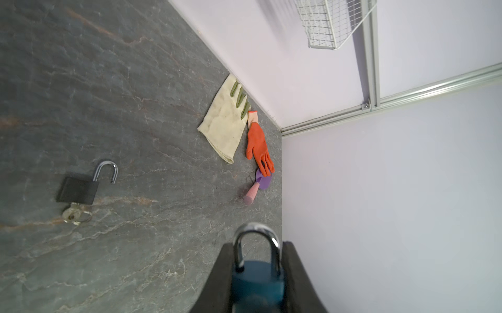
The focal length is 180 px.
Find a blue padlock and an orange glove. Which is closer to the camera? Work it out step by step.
Blue padlock: at (257, 276), depth ≈ 6.9 cm
Orange glove: at (257, 145), depth ≈ 58.9 cm
Depths: 6.9 < 58.9
Closer: blue padlock
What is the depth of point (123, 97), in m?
0.288
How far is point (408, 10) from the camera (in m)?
0.422
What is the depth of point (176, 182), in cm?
34.0
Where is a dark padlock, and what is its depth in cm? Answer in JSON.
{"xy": [79, 190], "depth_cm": 21.4}
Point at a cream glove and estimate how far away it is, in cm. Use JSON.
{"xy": [223, 123], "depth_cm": 47.6}
